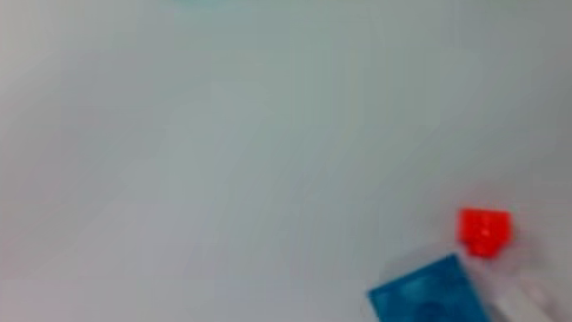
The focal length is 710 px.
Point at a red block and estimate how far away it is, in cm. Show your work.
Position in the image: (485, 230)
Edges: (458, 231), (511, 236)
Span in pixels = √((511 - 458)² + (236 - 231)²) = 53 px
True span ≈ 1.6 cm
Depth = focal length · true span / span in pixels = 710 · 1.6 / 53 = 21.4 cm
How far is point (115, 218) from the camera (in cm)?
26.3
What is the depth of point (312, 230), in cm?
25.1
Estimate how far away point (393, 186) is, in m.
0.251
